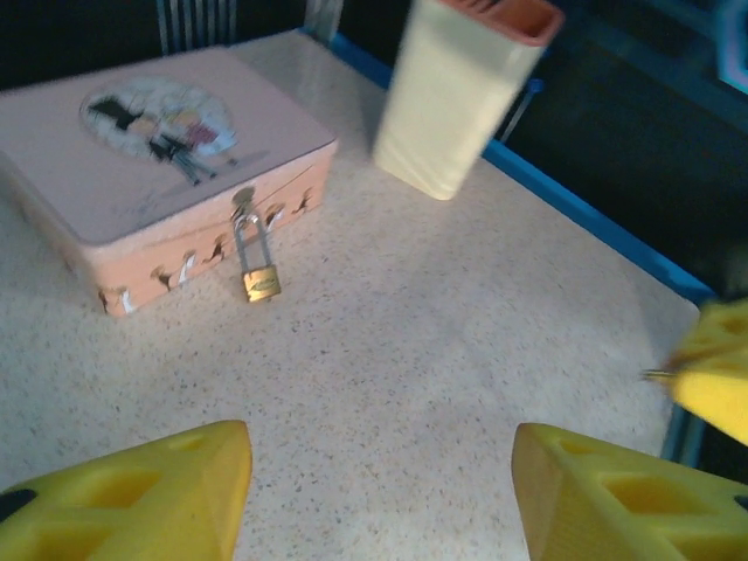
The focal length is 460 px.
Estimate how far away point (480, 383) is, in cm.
41.1
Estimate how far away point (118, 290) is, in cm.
33.2
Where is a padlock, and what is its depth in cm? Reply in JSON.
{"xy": [261, 279], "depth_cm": 39.0}
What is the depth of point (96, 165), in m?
0.33
